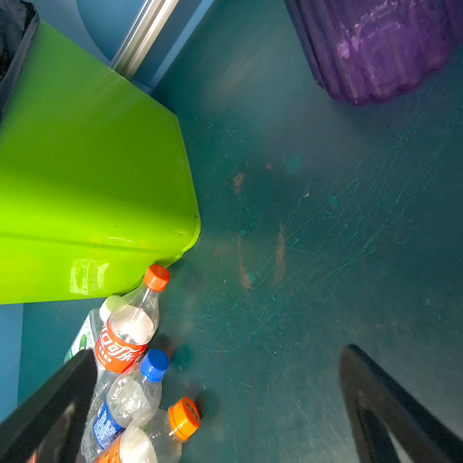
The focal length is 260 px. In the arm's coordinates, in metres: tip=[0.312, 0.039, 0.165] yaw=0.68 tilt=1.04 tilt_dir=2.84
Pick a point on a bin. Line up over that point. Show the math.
Bin: pixel (77, 180)
Going straight down, the gripper lands at: (344, 331)
Gap right in the image ~ -0.149 m
Gap up in the image ~ 0.116 m
Image right, in the arm's axes = (cos(yaw), sin(yaw)) = (cos(0.68), sin(0.68)) = (0.778, 0.629)
Image up, in the arm's axes = (-sin(yaw), cos(yaw)) = (-0.629, 0.778)
Move = gap right * image right + gap up * image up = -0.149 * (0.778, 0.629) + 0.116 * (-0.629, 0.778) = (-0.189, -0.003) m
New position = tip + move = (0.312, 0.039) + (-0.189, -0.003) = (0.123, 0.036) m
Length of the move = sqrt((-0.189)**2 + (-0.003)**2) = 0.189 m
Lined up before moving (within 0.02 m)? 0.189 >= 0.02, so no
